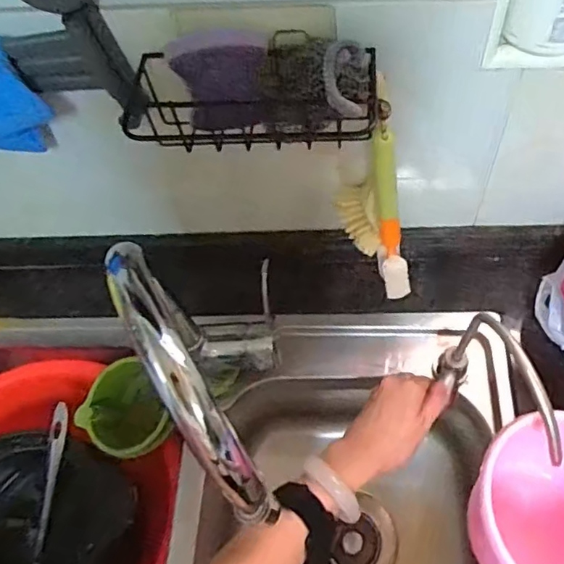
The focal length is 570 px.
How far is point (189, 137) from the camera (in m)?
0.43
